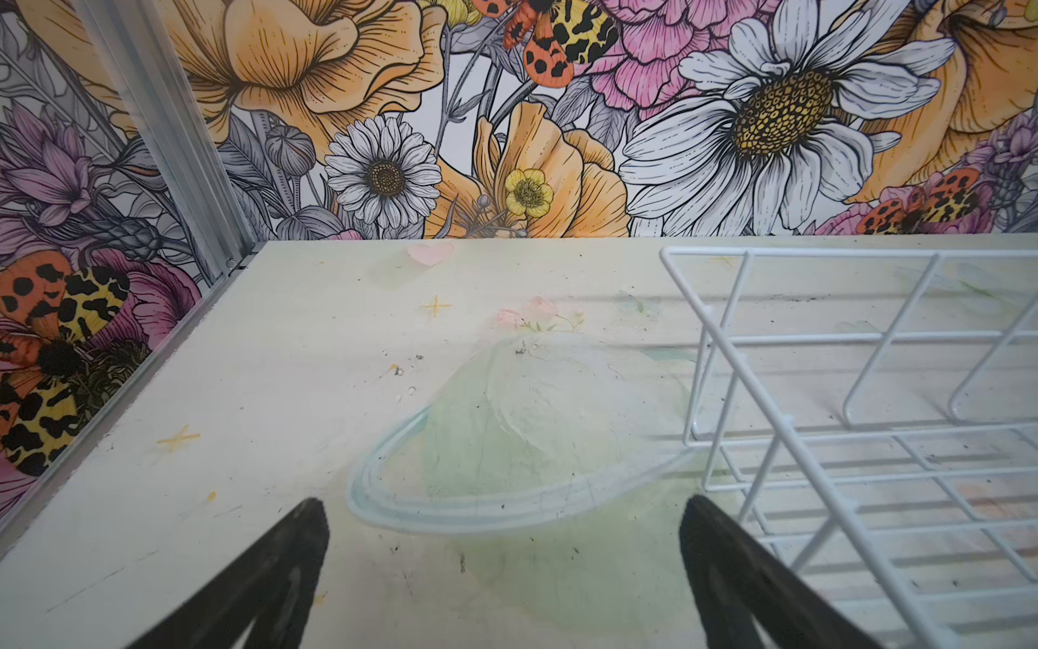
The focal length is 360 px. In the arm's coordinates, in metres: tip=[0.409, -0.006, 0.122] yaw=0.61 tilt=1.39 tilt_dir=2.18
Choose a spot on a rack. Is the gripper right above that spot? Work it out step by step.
Rack: pixel (816, 478)
Spot straight below the gripper: below the image
Offset right in the image ≈ 0.086 m
Offset up in the image ≈ 0.008 m
Image right, in the arm's axes = (cos(yaw), sin(yaw)) = (cos(0.61), sin(0.61)) = (0.820, 0.573)
Image up, in the arm's axes = (-sin(yaw), cos(yaw)) = (-0.573, 0.820)
Move = offset right * image right + offset up * image up = 0.086 * (0.820, 0.573) + 0.008 * (-0.573, 0.820) = (0.066, 0.056) m
Goal = tip + move = (0.409, -0.006) + (0.066, 0.056) = (0.475, 0.050) m
Length of the move = sqrt(0.066^2 + 0.056^2) = 0.087 m
Lined up (within 0.02 m)? 0.087 >= 0.02, so no
